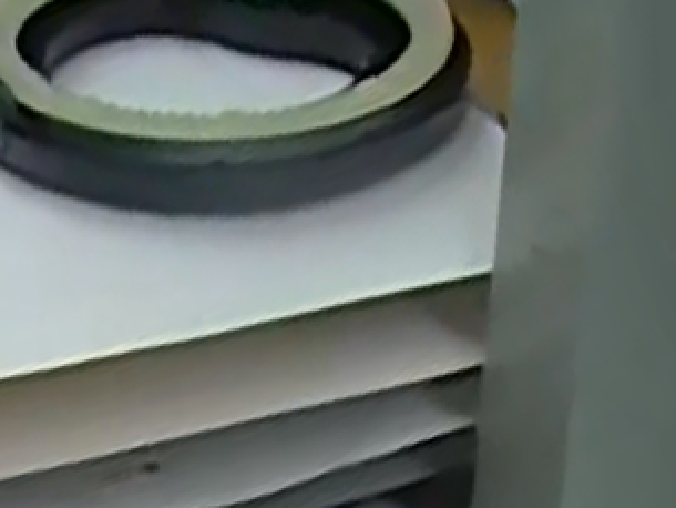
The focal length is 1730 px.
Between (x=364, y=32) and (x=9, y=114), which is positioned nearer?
(x=9, y=114)

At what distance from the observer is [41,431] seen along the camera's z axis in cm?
36.8

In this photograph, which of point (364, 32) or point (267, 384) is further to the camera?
point (364, 32)

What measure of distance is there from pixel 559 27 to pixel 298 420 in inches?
4.40

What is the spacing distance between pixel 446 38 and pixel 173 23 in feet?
0.286

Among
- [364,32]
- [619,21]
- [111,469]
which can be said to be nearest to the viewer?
[619,21]

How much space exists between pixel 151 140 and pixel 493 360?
0.305 ft

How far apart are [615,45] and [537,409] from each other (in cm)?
10.2

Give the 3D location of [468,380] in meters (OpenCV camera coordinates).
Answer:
(0.031, 0.030, 0.409)

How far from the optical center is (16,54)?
441mm

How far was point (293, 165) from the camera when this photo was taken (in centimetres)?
40.7

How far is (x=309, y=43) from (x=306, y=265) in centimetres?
8.2

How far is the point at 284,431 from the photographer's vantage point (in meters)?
0.396

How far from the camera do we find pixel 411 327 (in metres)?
0.394

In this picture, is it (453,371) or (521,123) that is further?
(453,371)

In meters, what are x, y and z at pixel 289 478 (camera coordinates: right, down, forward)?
(-0.011, 0.053, 0.403)

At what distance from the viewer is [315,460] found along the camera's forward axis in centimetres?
40.4

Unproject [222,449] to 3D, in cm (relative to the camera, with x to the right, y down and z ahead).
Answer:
(-2.6, 4.5, 39.2)

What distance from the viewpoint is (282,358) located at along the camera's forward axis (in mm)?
383

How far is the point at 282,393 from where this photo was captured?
0.389 metres

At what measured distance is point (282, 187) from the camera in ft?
1.342

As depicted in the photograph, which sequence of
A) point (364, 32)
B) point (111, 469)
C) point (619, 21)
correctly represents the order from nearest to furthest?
1. point (619, 21)
2. point (111, 469)
3. point (364, 32)

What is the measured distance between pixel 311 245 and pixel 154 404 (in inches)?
2.63
